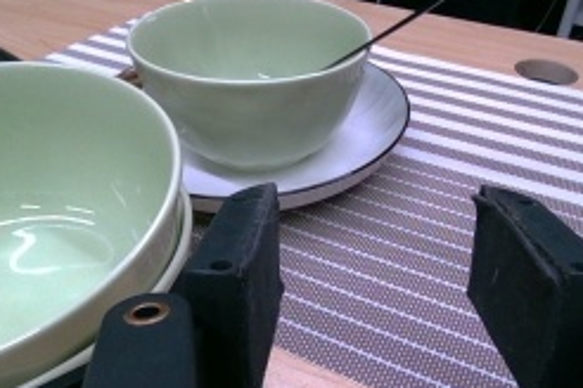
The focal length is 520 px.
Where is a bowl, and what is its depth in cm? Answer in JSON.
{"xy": [233, 50], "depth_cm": 31.3}
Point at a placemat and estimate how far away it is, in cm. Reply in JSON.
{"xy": [565, 145], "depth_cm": 32.4}
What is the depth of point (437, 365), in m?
0.197
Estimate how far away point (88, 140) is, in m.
0.184
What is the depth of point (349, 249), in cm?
24.5
